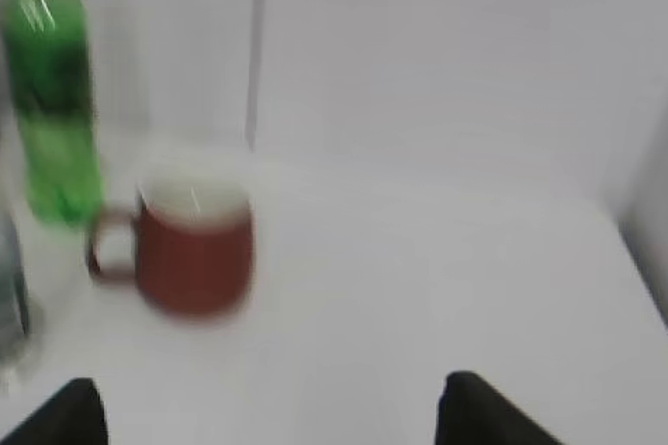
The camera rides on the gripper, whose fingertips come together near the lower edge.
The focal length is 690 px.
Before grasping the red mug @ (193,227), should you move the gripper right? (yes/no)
No
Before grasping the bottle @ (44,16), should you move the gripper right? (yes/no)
No
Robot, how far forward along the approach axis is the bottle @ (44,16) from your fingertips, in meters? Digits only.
0.40
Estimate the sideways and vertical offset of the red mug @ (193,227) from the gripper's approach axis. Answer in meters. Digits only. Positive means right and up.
-0.05, -0.07
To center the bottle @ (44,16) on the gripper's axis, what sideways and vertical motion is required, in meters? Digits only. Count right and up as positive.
-0.15, 0.04
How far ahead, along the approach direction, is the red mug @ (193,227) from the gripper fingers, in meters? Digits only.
0.31
